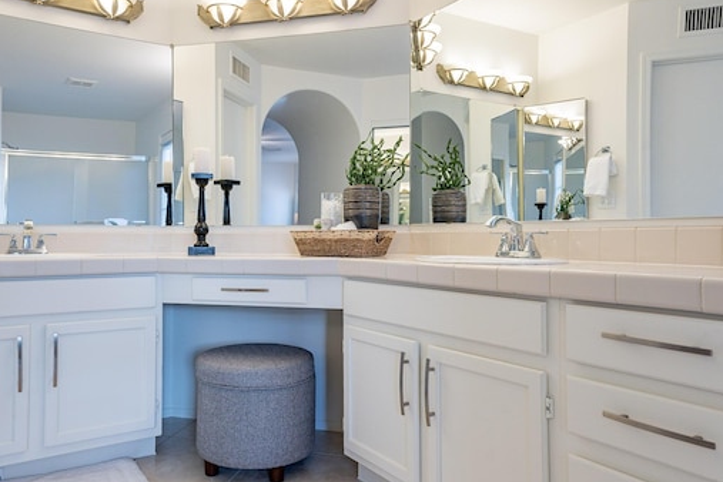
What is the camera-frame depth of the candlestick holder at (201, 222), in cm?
239.3
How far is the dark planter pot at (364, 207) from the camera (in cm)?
225.8
